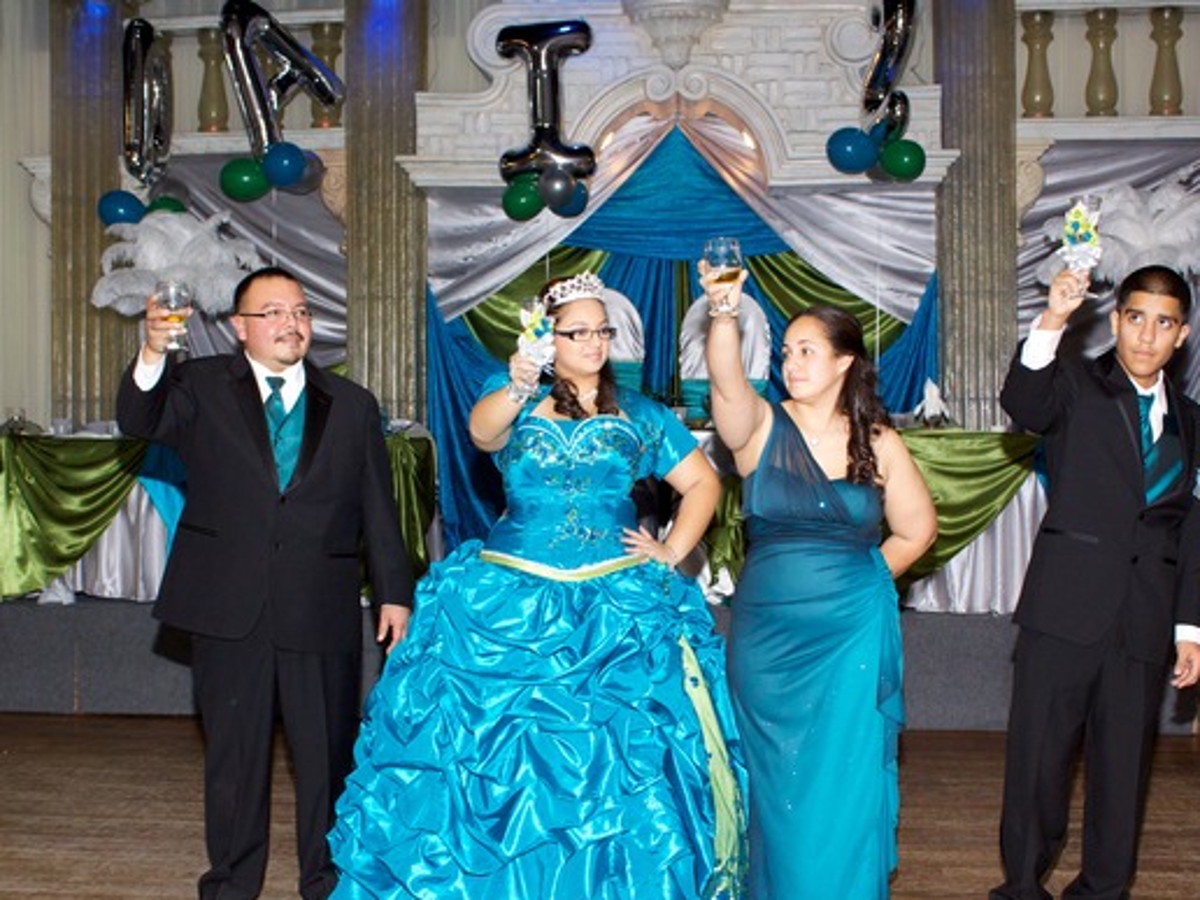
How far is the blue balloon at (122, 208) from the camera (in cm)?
939.8
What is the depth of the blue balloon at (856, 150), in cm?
885.9
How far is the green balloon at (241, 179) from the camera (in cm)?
939.1
